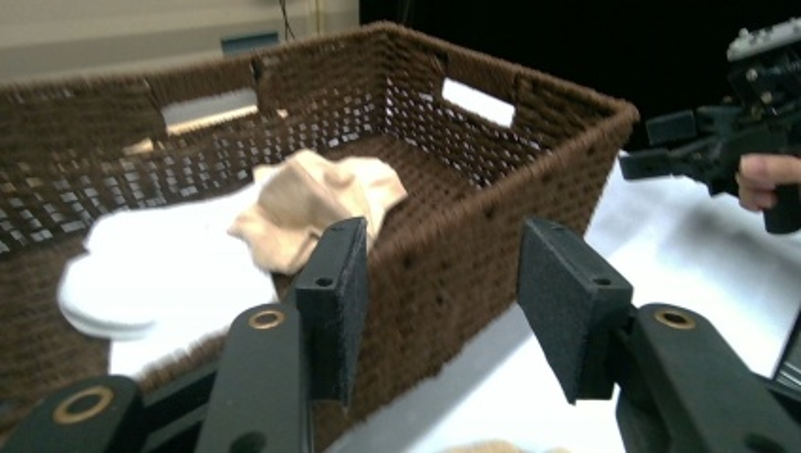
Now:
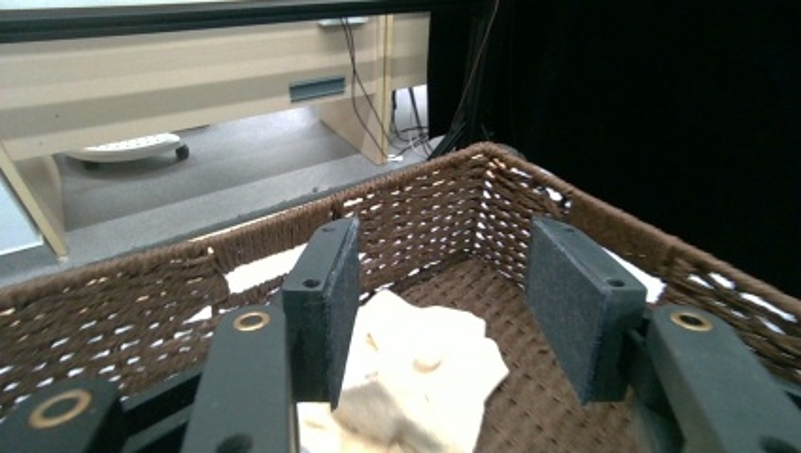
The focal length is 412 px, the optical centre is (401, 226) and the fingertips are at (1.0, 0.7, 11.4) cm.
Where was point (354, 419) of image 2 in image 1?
[277, 208]
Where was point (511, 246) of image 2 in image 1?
[412, 112]
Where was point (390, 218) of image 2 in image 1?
[305, 80]
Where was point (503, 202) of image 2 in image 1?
[402, 74]
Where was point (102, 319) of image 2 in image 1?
[54, 136]
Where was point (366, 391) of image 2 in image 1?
[283, 177]
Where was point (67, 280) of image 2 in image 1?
[21, 88]
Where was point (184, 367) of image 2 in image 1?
[132, 194]
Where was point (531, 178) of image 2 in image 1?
[421, 46]
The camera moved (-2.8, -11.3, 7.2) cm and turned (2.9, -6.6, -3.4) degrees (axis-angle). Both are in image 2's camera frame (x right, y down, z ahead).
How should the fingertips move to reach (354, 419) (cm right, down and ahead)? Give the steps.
Match in image 1: (277, 208)
Lens distortion: small
With the camera's turn undone = (277, 208) rotated by (-2.9, 6.6, 3.4) degrees = (328, 223)
Disparity in y = 223 − 419 = -196 px
Pixels from centre = 223 − 226 = -3 px
Depth = (focal length × move down − pixels from centre × move ahead) / disparity = (412 × (-11.3) − (-3) × 7.2) / (-196) = (-4655.6 − (-21.6)) / (-196) = -4634 / (-196) = 23.6 cm
Right of the camera = (x − centre x) × depth / focal length = (354 − 401) × 23.6 / 412 = -2.7 cm
Down from the camera = (y − centre y) × depth / focal length = (419 − 226) × 23.6 / 412 = 11.1 cm
From the fingertips = (right, down, depth) − fingertips = (-2.7, 11.1, 23.6) − (1.0, 0.7, 11.4) = (-3.7, 10.4, 12.2) cm
If I closed now, would that point be between the fingertips? no
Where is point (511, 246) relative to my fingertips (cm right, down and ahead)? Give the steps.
Match in image 1: (412, 112)
Lens distortion: small
With the camera's turn undone = (412, 112) rotated by (-2.9, 6.6, 3.4) degrees = (466, 135)
Disparity in y = 135 − 246 = -111 px
Pixels from centre = 135 − 226 = -91 px
Depth = (focal length × move down − pixels from centre × move ahead) / disparity = (412 × (-11.3) − (-91) × 7.2) / (-111) = (-4655.6 − (-655.2)) / (-111) = -4000.4 / (-111) = 36.0 cm
Right of the camera = (x − centre x) × depth / focal length = (511 − 401) × 36.0 / 412 = 9.6 cm
Down from the camera = (y − centre y) × depth / focal length = (246 − 226) × 36.0 / 412 = 1.7 cm
From the fingertips = (right, down, depth) − fingertips = (9.6, 1.7, 36.0) − (1.0, 0.7, 11.4) = (8.6, 1.0, 24.6) cm
If I closed now, would that point be between the fingertips? no
